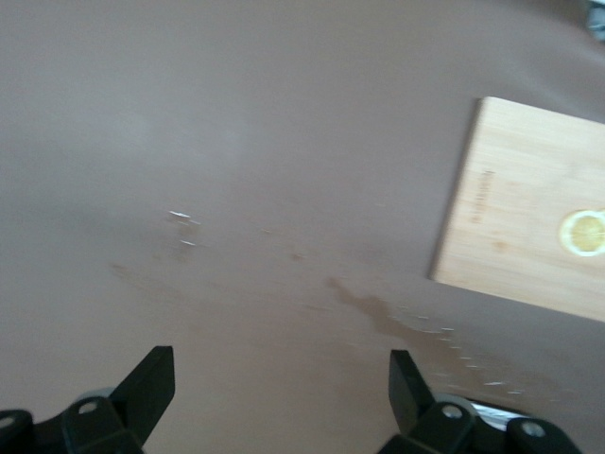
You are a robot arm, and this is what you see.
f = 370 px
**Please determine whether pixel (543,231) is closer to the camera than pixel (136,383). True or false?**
false

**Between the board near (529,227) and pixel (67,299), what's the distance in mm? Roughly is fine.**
~619 millimeters

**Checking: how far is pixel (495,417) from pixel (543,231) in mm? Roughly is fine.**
~248 millimeters

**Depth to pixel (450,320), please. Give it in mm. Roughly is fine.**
~490 millimeters

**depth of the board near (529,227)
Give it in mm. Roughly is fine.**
~468 millimeters

